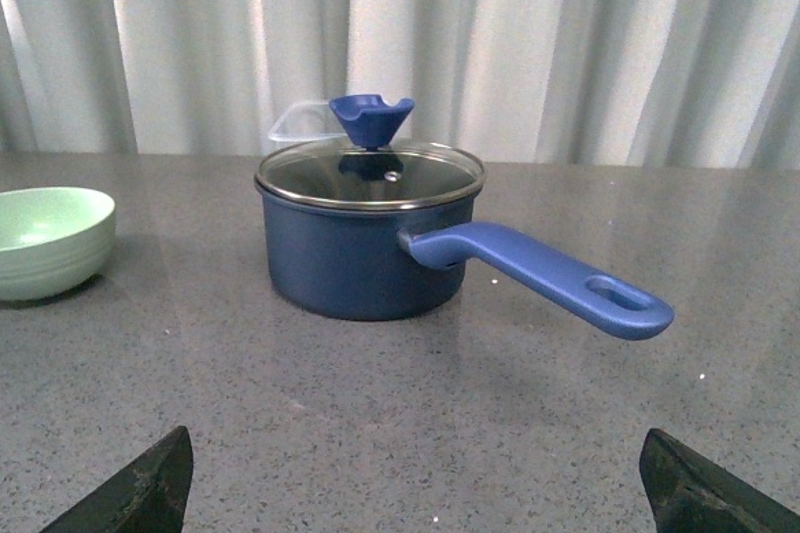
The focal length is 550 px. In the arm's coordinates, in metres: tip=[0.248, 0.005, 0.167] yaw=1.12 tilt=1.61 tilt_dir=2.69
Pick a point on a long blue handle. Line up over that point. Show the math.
Long blue handle: pixel (546, 275)
Spot straight below the gripper: below the image
Error right in the image ≈ 0.076 m
Error up in the image ≈ 0.155 m
Image right, in the arm's axes = (cos(yaw), sin(yaw)) = (cos(1.12), sin(1.12)) = (0.436, 0.900)
Image up, in the arm's axes = (-sin(yaw), cos(yaw)) = (-0.900, 0.436)
Move = error right × image right + error up × image up = 0.076 × (0.436, 0.900) + 0.155 × (-0.900, 0.436) = (-0.106, 0.136) m
New position = tip + move = (0.248, 0.005) + (-0.106, 0.136) = (0.142, 0.141) m
Distance to move = √((-0.106)² + 0.136²) = 0.172 m
Lined up before the move (within 0.02 m)? 0.172 ≥ 0.02, so no
